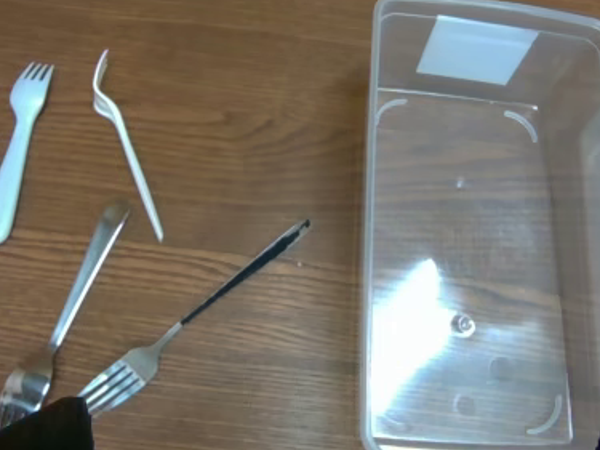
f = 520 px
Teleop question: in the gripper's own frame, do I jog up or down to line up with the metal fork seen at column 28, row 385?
down
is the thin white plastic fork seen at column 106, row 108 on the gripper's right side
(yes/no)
no
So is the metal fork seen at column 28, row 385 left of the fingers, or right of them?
left
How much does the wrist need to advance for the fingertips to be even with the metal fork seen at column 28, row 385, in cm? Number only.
19.0
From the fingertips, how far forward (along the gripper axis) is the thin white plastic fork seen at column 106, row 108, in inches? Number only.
13.7
